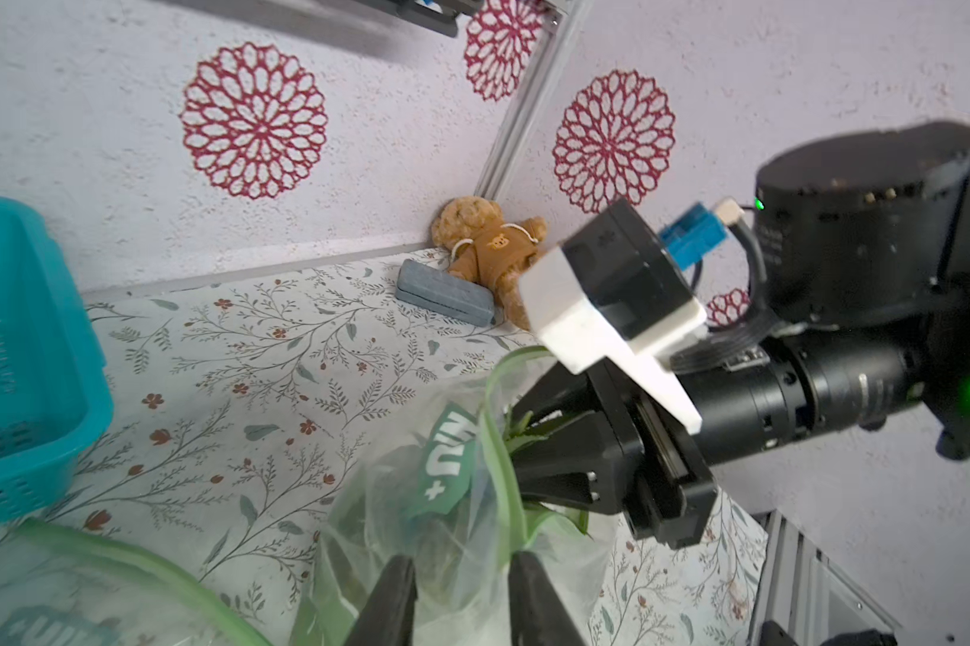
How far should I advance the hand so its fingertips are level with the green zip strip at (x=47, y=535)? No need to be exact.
around 14 cm

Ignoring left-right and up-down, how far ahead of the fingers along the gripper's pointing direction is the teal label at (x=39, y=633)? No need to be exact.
around 9 cm

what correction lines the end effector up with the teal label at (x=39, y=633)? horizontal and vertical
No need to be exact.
left by 28 cm, down by 18 cm

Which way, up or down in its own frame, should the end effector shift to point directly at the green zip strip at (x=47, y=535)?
down

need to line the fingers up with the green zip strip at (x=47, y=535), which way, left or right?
left

